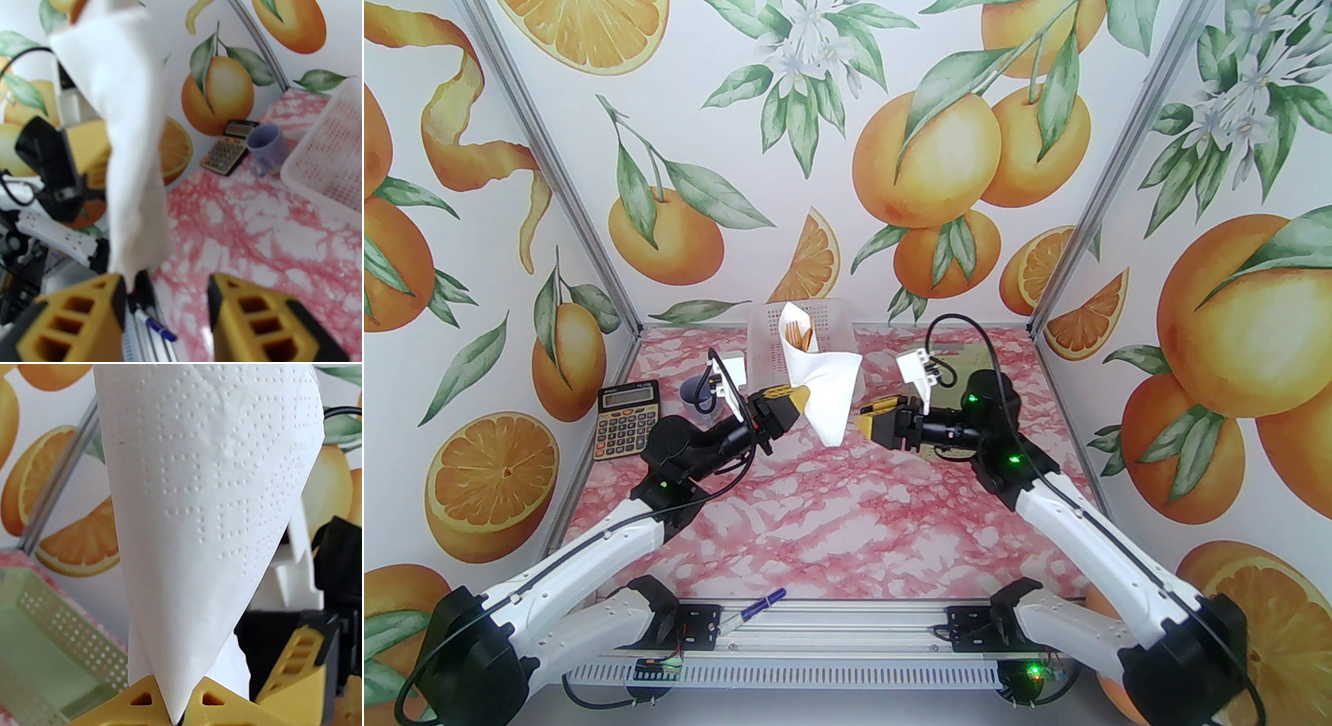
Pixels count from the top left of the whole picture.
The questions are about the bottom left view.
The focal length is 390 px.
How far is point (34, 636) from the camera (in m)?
0.602
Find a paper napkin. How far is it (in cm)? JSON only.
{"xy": [209, 437], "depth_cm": 6.7}
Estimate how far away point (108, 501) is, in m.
0.848
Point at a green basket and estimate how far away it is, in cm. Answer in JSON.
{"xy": [49, 643], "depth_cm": 60.9}
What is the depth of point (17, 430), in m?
0.695
